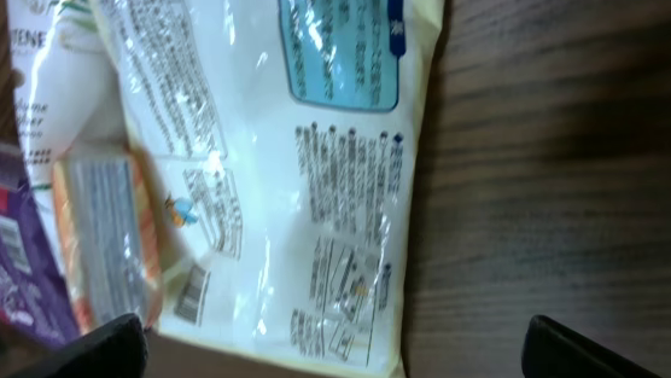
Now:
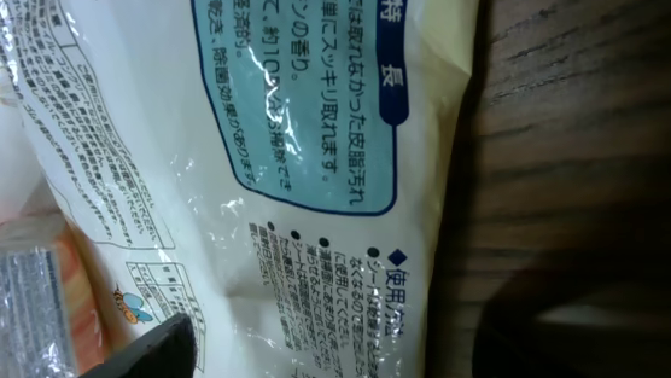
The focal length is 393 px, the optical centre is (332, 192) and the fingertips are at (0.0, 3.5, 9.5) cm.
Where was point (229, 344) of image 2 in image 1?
[263, 231]
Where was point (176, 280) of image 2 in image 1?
[223, 184]
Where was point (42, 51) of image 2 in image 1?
[153, 3]
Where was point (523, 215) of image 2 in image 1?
[470, 124]
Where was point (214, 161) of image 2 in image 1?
[278, 82]
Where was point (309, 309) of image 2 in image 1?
[336, 183]
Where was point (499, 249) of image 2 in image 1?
[456, 148]
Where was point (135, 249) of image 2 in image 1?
[193, 160]
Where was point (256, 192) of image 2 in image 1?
[306, 102]
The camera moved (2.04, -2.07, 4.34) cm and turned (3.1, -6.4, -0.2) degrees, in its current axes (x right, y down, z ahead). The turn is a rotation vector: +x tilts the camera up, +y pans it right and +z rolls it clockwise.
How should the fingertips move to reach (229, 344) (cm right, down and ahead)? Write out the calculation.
Same point in image 1: (263, 231)
Lens distortion: small
Without the rotation = (263, 231) rotated by (-3.1, 6.4, 0.2) degrees = (307, 252)
Parallax in y = 252 - 344 = -92 px
Pixels from centre = 252 - 192 = 60 px
Depth = (focal length * move down - pixels from centre * move ahead) / parallax = (393 * (-2.07) - 60 * 4.34) / (-92) = (-813.51 - 260.4) / (-92) = -1073.91 / (-92) = 11.7 cm
Right of the camera = (x - centre x) * depth / focal length = (229 - 332) * 11.7 / 393 = -3.1 cm
Down from the camera = (y - centre y) * depth / focal length = (344 - 192) * 11.7 / 393 = 4.5 cm
From the fingertips = (right, down, depth) - fingertips = (-3.1, 4.5, 11.7) - (0.0, 3.5, 9.5) = (-3.1, 1.0, 2.2) cm
Between the fingers? no
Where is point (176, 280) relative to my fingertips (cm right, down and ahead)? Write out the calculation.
Same point in image 1: (223, 184)
Lens distortion: small
Without the rotation = (223, 184) rotated by (-3.1, 6.4, 0.2) degrees = (269, 205)
Parallax in x = 269 - 176 = 93 px
Pixels from centre = 269 - 332 = -63 px
Depth = (focal length * move right - pixels from centre * move ahead) / parallax = (393 * 2.04 - (-63) * 4.34) / 93 = (801.72 - (-273.42)) / 93 = 1075.14 / 93 = 11.6 cm
Right of the camera = (x - centre x) * depth / focal length = (176 - 332) * 11.6 / 393 = -4.6 cm
Down from the camera = (y - centre y) * depth / focal length = (280 - 192) * 11.6 / 393 = 2.6 cm
From the fingertips = (right, down, depth) - fingertips = (-4.6, 2.6, 11.6) - (0.0, 3.5, 9.5) = (-4.6, -0.9, 2.1) cm
Between the fingers? no
